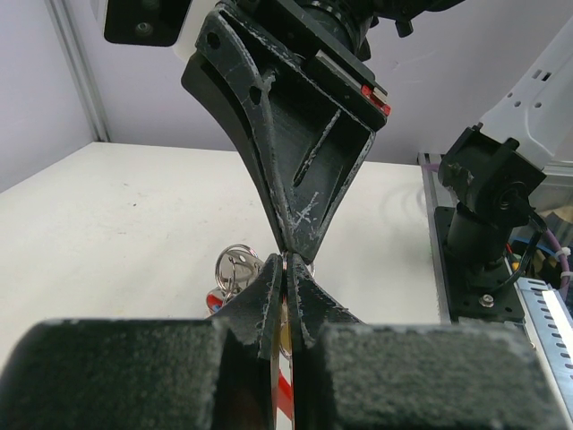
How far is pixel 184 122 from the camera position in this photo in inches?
30.60

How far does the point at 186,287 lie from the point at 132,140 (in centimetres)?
57.4

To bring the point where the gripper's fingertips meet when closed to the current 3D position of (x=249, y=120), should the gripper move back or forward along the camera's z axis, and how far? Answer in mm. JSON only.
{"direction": "forward", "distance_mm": 23}

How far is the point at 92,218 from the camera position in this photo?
0.53 metres

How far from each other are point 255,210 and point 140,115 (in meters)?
0.45

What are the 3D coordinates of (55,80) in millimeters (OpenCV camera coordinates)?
(-475, -284, 713)

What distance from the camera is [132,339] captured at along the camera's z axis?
0.108ft

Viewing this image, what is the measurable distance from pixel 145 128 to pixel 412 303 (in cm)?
70.5

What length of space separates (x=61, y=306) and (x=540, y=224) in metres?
0.51

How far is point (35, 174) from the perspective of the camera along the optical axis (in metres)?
0.66

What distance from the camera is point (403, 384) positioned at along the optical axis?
3.0 centimetres

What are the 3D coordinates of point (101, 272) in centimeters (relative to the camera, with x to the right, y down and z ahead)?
(-22.6, 6.6, 42.4)

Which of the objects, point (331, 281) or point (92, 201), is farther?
point (92, 201)

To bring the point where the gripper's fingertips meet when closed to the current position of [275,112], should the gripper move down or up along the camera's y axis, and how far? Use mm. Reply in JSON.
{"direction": "up", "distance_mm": 71}

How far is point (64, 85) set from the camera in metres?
0.73

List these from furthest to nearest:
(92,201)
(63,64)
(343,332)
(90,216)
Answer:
(63,64) > (92,201) > (90,216) > (343,332)

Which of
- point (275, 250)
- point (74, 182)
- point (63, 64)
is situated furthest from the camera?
point (63, 64)

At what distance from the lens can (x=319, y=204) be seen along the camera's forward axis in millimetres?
169

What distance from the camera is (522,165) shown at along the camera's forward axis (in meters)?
0.32

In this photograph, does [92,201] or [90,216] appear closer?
[90,216]

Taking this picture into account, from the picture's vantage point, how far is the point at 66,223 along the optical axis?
20.28 inches

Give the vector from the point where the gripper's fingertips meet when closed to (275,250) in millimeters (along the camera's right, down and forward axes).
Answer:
(-15, 23, 301)

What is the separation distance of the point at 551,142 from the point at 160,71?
69.1 centimetres

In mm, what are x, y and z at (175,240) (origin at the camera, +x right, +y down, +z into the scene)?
(-150, 30, 472)

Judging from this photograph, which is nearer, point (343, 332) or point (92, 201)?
point (343, 332)

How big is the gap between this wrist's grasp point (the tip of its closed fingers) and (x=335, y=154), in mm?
65

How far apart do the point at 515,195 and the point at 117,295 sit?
0.43 m
